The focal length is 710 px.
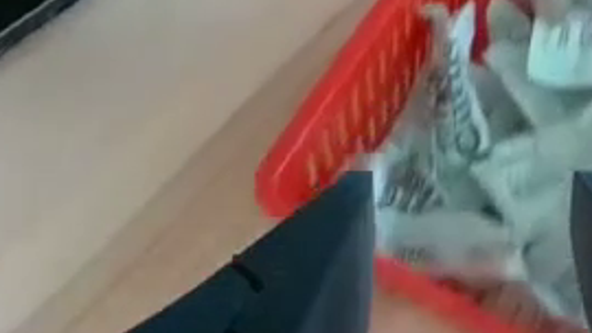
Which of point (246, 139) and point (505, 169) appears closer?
point (505, 169)

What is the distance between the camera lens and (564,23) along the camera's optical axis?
0.631ft

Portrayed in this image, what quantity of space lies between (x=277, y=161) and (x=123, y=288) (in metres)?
0.070

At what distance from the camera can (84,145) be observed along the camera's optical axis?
0.218 m

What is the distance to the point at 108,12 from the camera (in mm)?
237

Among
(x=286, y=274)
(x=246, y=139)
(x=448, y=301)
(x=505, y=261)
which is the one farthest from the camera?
(x=246, y=139)

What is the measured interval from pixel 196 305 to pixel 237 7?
18.1 cm

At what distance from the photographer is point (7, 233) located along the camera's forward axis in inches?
8.19

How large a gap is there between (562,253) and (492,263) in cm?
2.9

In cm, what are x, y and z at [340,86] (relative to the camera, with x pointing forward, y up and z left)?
(16.4, 1.8, -1.1)

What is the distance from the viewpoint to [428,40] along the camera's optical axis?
0.200 meters

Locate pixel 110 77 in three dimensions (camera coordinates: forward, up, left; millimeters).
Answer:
(227, 27, 55)

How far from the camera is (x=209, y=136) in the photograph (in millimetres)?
220

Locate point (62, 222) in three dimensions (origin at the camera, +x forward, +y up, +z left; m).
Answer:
(0.209, -0.014, 0.061)

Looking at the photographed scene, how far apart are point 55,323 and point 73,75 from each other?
7.3cm

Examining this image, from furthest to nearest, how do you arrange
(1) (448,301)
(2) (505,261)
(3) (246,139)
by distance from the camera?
(3) (246,139), (2) (505,261), (1) (448,301)

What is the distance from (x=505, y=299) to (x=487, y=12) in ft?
0.298

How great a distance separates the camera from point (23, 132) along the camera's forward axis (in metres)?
0.220

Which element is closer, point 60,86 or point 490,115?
point 490,115

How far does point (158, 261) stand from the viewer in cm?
20.4

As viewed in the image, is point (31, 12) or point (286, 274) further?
point (31, 12)

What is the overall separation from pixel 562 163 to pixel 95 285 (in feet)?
0.419

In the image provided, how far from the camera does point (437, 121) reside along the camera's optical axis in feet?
0.633
